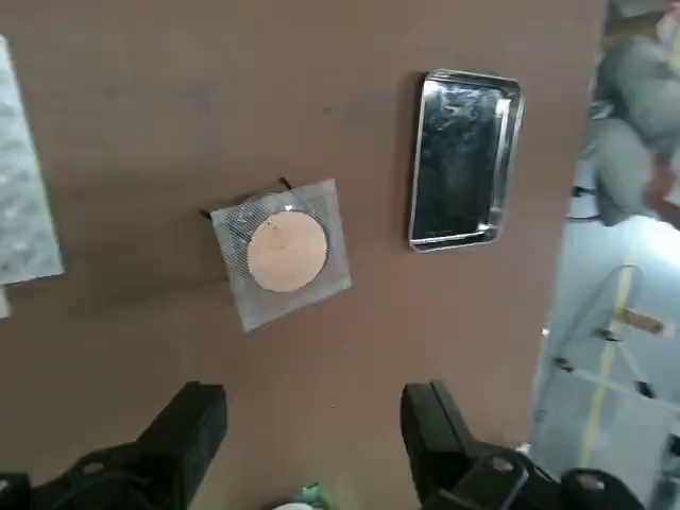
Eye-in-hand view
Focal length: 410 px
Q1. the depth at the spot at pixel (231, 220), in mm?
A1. Approx. 369 millimeters.

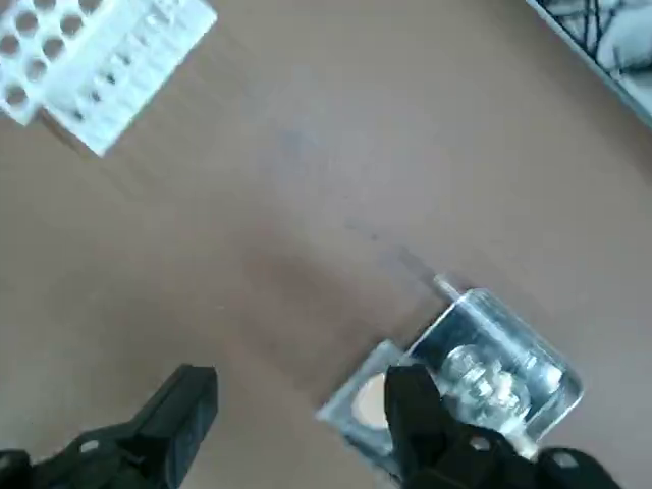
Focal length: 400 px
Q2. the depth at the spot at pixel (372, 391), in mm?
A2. Approx. 481 millimeters.

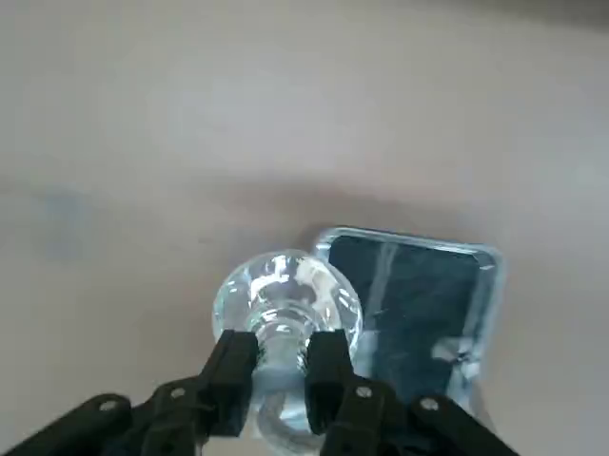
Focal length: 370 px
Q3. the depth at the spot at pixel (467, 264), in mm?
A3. Approx. 405 millimeters.

